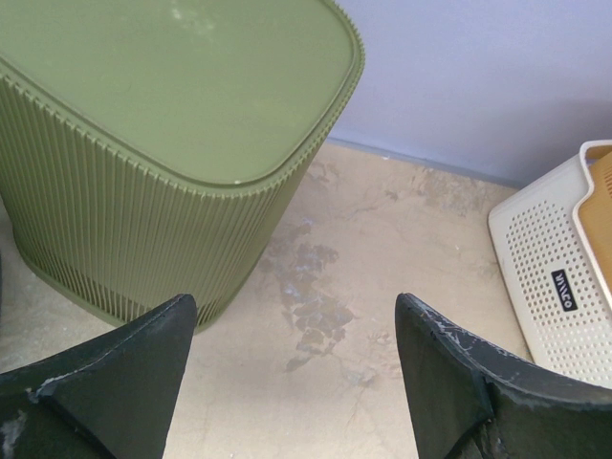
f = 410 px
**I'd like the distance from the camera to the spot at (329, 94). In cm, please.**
25.7 cm

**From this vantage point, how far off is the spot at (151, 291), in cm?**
32.3 cm

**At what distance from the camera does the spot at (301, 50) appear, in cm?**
26.4 cm

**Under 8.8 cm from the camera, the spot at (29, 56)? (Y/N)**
N

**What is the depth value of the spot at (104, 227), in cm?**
25.9 cm

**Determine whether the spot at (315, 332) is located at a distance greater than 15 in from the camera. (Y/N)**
Y

